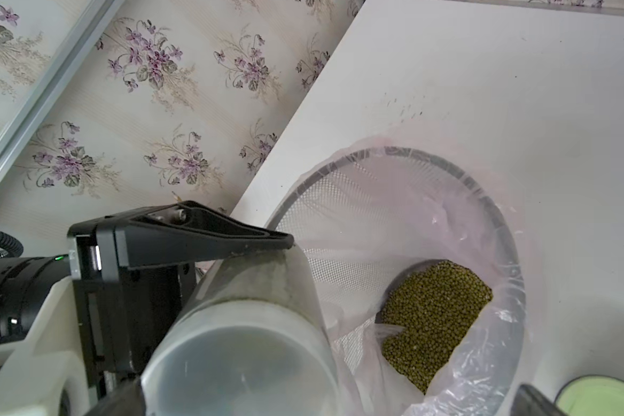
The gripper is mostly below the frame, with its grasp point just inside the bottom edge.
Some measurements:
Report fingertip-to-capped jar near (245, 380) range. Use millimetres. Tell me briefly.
approx 27 mm
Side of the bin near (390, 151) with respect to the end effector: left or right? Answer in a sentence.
It's right for the bin near (390, 151).
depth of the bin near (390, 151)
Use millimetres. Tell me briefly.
About 302 mm from the camera.
